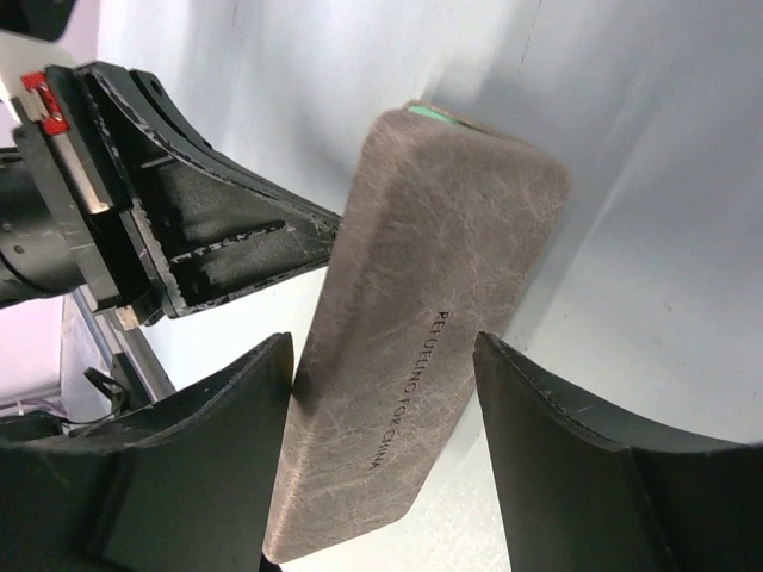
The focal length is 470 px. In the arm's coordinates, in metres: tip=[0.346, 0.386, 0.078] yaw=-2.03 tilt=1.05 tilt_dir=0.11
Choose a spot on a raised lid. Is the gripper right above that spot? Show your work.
Raised lid: at (441, 263)
Going straight down, the gripper lands at: (383, 341)
Gap right in the picture ≈ 0.025 m
Gap up in the picture ≈ 0.026 m
Picture right, in the arm's axes = (cos(yaw), sin(yaw)) = (cos(-2.03), sin(-2.03)) = (-0.443, -0.896)
Picture up, in the arm's axes = (-sin(yaw), cos(yaw)) = (0.896, -0.443)
Move = gap right * picture right + gap up * picture up = 0.025 * (-0.443, -0.896) + 0.026 * (0.896, -0.443) = (0.012, -0.034) m
New position = tip + move = (0.346, 0.386) + (0.012, -0.034) = (0.358, 0.352) m
Length of the move = sqrt(0.012^2 + (-0.034)^2) = 0.036 m
Lined up (within 0.02 m)? 0.036 >= 0.02, so no
